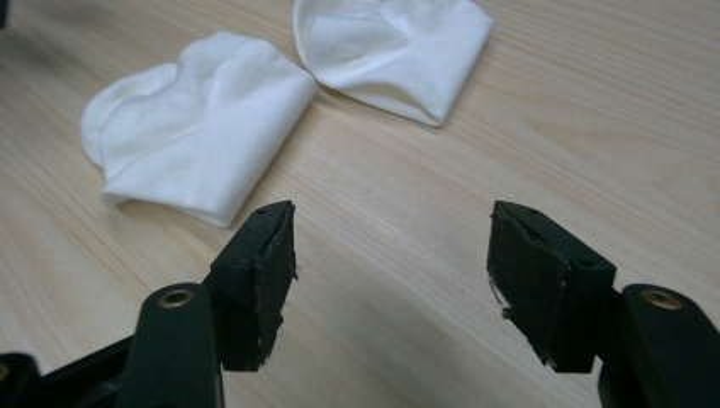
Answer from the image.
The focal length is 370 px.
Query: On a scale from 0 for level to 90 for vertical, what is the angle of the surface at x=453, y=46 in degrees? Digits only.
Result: 7
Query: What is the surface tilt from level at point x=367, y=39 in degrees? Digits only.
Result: 50
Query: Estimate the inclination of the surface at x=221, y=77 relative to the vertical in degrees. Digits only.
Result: 67
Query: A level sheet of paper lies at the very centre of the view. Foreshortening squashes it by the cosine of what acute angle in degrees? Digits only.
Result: 32
